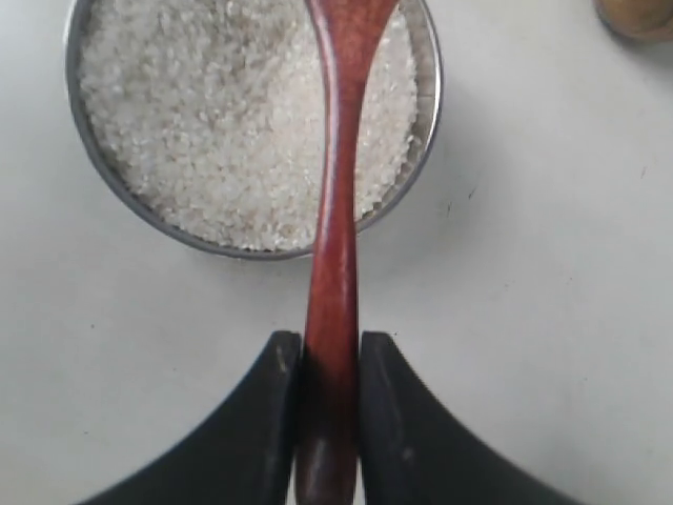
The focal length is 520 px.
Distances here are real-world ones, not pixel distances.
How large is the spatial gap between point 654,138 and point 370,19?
248 millimetres

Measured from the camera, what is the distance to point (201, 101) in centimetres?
20.0

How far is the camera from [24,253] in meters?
0.231

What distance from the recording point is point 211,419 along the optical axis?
0.080 metres

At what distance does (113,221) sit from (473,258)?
179 millimetres

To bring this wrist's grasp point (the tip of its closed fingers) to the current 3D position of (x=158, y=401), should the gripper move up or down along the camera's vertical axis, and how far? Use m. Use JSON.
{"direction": "down", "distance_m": 0.046}

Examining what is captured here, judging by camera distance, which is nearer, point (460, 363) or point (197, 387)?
point (197, 387)

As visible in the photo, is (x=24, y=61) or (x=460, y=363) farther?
(x=460, y=363)

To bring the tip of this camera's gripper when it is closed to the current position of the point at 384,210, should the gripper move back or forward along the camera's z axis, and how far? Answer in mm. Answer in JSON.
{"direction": "forward", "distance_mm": 78}

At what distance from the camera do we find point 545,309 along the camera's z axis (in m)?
0.279

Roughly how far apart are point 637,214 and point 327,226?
0.815ft

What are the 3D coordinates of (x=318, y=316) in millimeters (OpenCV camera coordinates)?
(-4, 17, 106)

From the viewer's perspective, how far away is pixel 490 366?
0.271 metres

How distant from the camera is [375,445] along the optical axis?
0.289 feet

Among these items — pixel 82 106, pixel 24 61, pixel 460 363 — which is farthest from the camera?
pixel 460 363

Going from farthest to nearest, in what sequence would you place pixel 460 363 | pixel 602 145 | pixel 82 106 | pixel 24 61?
pixel 602 145, pixel 460 363, pixel 24 61, pixel 82 106

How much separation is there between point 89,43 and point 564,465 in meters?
0.294

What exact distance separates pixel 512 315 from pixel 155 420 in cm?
18.4

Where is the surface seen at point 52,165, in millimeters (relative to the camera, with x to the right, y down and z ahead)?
(-127, -30, 235)

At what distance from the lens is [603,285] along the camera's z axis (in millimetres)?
287

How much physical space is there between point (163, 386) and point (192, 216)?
9.4cm

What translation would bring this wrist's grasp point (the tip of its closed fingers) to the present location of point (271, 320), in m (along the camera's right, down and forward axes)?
(-0.030, 0.011, 0.130)

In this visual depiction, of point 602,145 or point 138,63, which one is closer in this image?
point 138,63

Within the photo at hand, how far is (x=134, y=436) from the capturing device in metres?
0.236

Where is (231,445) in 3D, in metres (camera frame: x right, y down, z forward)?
(-0.014, 0.029, 0.072)

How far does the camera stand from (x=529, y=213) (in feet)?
0.920

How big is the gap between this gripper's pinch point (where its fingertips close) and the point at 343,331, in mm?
20
